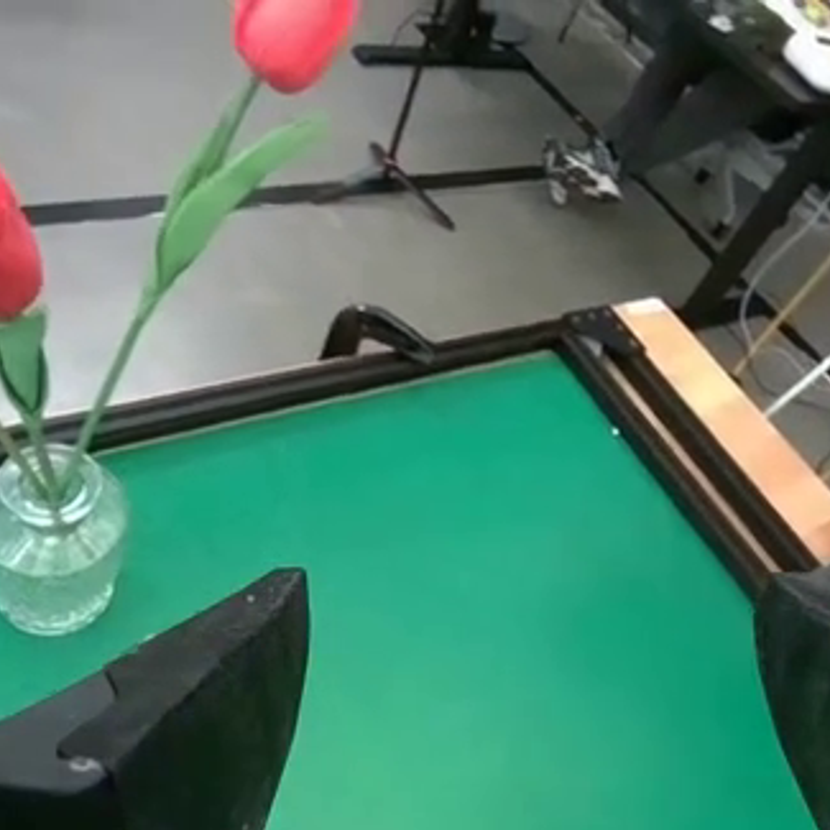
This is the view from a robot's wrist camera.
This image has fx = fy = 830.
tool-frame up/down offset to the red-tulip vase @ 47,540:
down 10.9 centimetres
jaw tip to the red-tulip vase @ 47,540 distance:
33.7 centimetres
